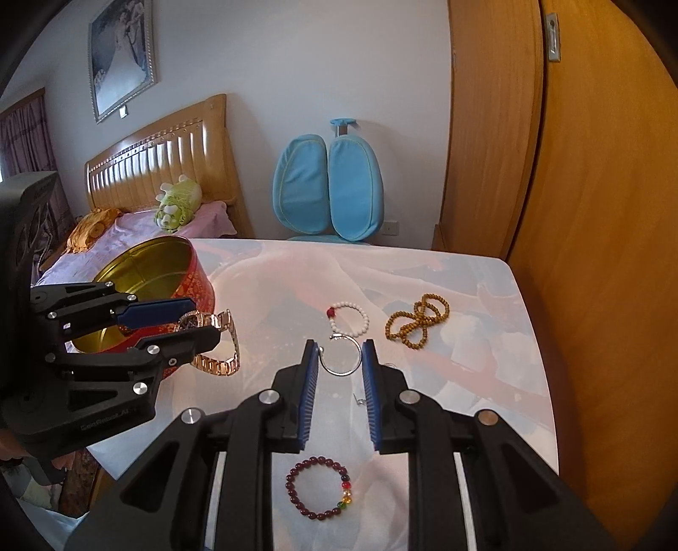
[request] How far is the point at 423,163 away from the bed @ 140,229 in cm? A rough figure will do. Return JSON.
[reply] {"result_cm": 157}
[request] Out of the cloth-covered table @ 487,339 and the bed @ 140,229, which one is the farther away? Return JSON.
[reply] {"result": "bed"}
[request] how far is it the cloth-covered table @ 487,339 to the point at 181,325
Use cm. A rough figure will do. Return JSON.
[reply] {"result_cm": 33}
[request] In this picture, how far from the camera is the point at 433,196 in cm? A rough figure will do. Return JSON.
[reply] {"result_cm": 117}
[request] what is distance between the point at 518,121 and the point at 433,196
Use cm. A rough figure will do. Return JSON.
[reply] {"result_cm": 84}
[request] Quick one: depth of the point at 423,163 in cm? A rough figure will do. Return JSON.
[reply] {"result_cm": 107}
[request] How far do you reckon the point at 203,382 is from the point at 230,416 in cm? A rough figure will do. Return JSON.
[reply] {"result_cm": 25}
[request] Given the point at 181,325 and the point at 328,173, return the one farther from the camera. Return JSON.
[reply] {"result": "point at 328,173"}
